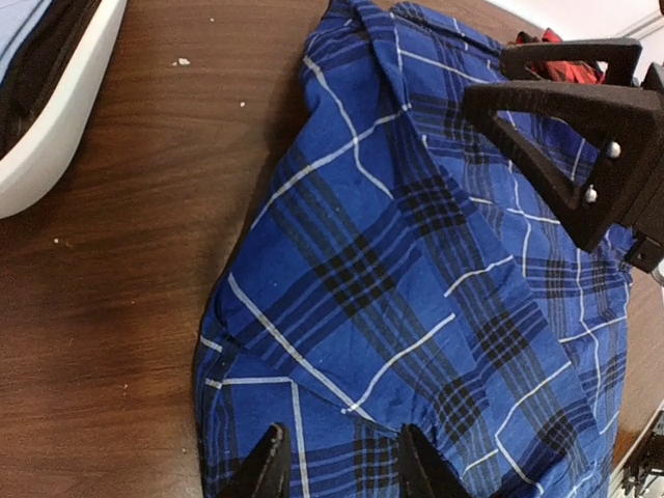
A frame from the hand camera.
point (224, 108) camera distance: 20.4 cm
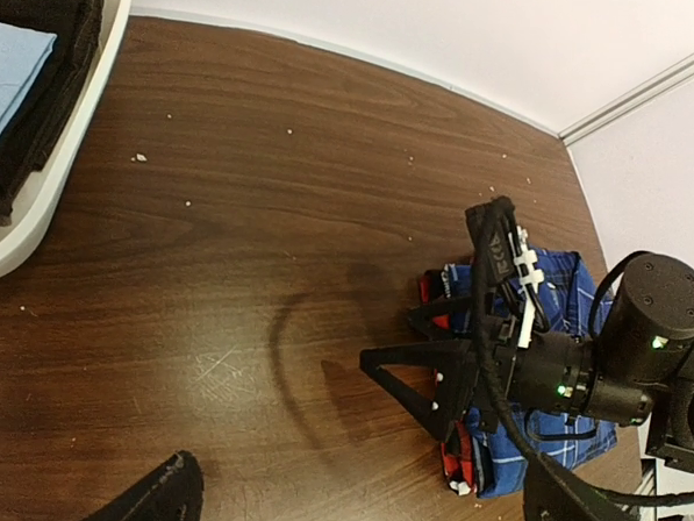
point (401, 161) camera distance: 41.1 cm
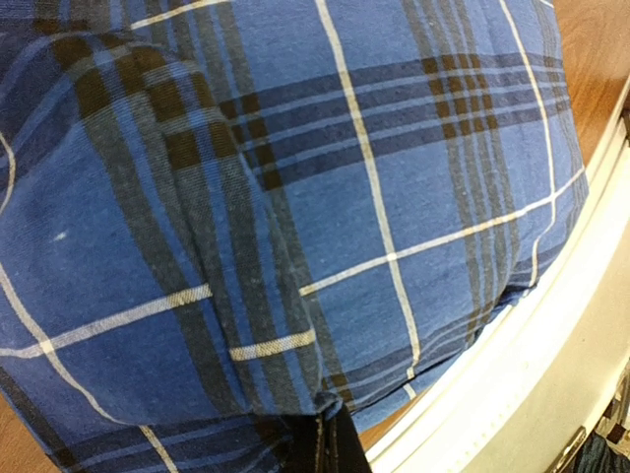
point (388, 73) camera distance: 12.4 cm
